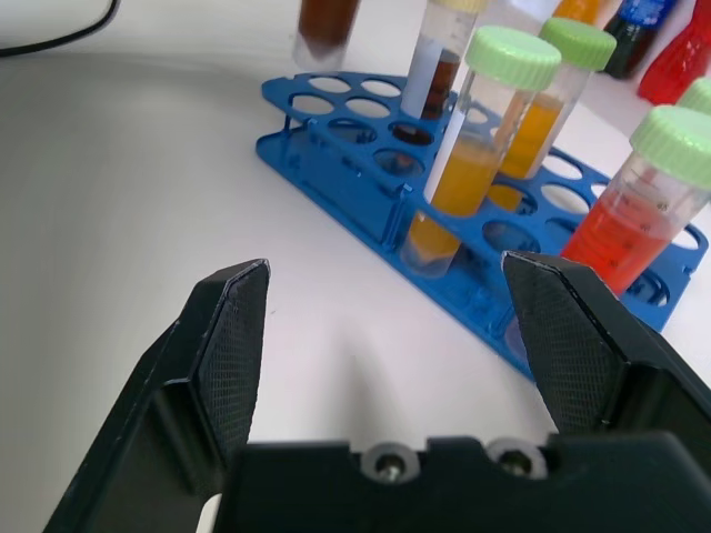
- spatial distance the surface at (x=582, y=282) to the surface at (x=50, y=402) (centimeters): 17
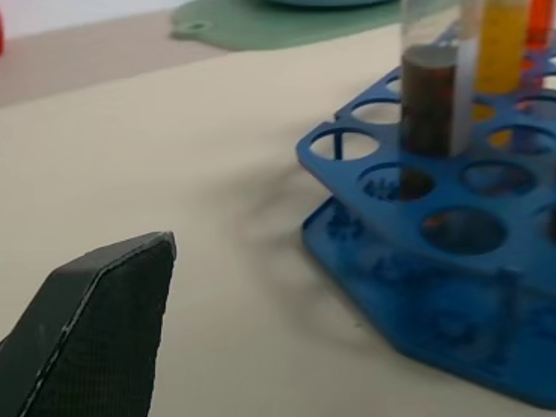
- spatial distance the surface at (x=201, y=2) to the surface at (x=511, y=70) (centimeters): 45
